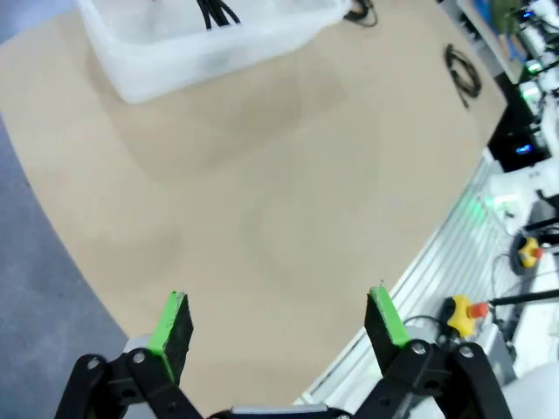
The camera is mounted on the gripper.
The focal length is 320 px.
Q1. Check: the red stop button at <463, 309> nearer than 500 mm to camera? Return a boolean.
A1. false

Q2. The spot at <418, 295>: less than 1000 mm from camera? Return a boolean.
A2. true

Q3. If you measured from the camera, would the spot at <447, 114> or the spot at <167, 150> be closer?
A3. the spot at <167, 150>

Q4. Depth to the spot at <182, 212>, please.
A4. roughly 326 mm

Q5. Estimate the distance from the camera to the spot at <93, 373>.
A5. roughly 82 mm

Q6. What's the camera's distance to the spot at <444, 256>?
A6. roughly 707 mm

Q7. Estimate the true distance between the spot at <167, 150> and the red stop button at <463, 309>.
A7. roughly 675 mm

